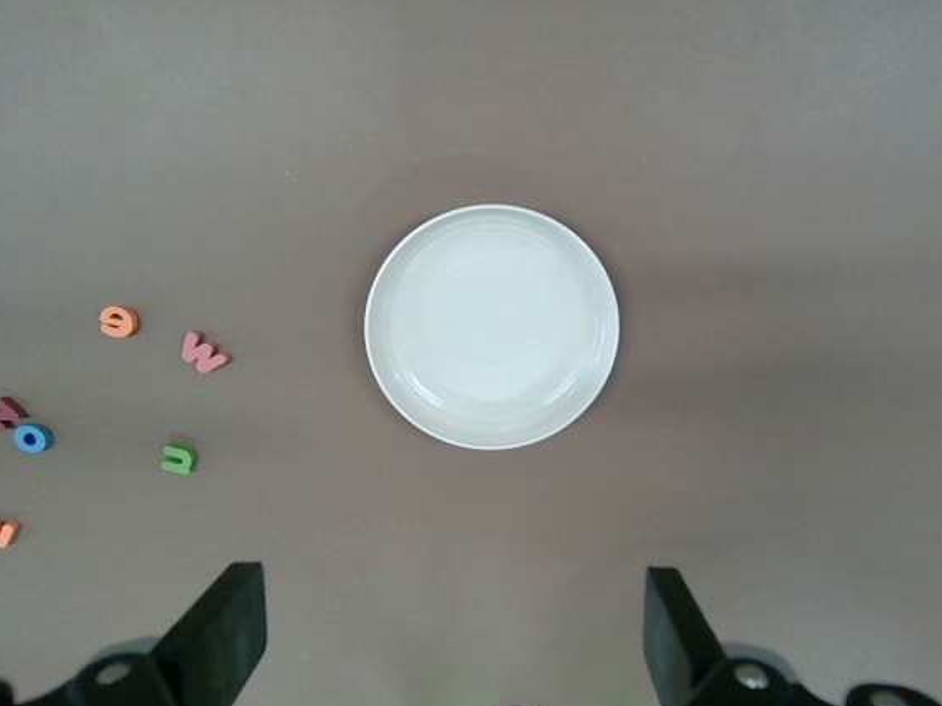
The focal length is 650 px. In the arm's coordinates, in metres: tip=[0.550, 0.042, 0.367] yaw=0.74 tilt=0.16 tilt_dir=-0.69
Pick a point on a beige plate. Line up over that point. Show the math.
Beige plate: pixel (491, 326)
Going straight down, the gripper lands at: (474, 299)
Error right in the picture: about 0.013 m
Error up in the picture: about -0.023 m
Picture right, in the arm's axes = (cos(yaw), sin(yaw)) = (cos(0.74), sin(0.74)) = (0.738, 0.674)
Picture up, in the arm's axes = (-sin(yaw), cos(yaw)) = (-0.674, 0.738)
Move = error right * picture right + error up * picture up = 0.013 * (0.738, 0.674) + (-0.023) * (-0.674, 0.738) = (0.025, -0.008) m
Target = tip + move = (0.550, 0.042) + (0.025, -0.008) = (0.575, 0.034) m
Length of the move = sqrt(0.025^2 + (-0.008)^2) = 0.026 m
Lined up to begin with (within 0.02 m)? 0.026 >= 0.02, so no
